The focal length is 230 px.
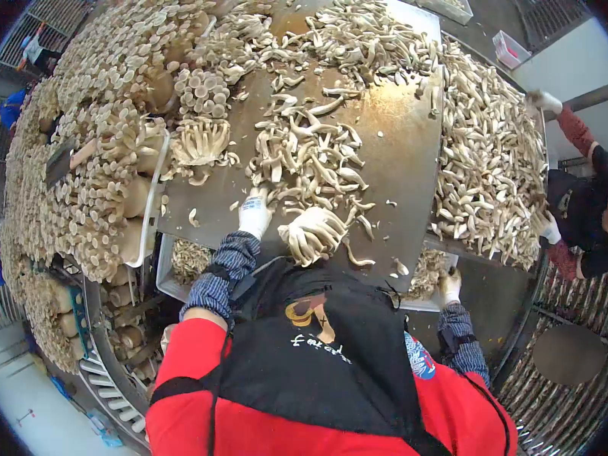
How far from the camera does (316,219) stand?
60.4cm

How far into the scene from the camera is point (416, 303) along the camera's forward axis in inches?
54.31

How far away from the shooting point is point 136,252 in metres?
0.623

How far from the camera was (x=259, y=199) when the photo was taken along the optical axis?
57.6 cm

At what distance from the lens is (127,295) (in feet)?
3.779

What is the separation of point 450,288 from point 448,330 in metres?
0.130

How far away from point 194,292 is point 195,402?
0.765 ft

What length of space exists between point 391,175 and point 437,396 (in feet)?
1.919

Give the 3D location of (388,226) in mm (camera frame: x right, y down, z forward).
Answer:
(246, -3, 647)

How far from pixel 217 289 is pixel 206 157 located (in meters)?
0.358

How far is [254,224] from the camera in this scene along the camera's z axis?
0.570 metres

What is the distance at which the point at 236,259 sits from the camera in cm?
47.4

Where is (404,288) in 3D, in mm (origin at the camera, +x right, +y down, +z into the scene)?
(313, 187, 661)

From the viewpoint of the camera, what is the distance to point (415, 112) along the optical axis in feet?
2.008

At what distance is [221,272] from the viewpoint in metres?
0.441

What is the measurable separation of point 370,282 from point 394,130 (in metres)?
0.465

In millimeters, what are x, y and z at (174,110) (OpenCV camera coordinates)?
(-418, -377, 597)

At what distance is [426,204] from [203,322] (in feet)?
2.187
